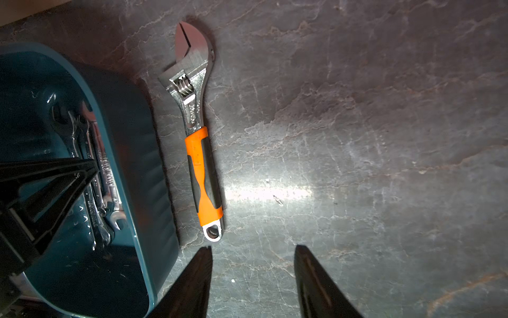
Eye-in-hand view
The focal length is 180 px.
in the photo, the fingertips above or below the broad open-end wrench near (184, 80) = below
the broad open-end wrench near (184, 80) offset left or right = 62 millimetres to the left
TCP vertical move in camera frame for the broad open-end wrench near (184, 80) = up
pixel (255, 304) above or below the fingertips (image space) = below
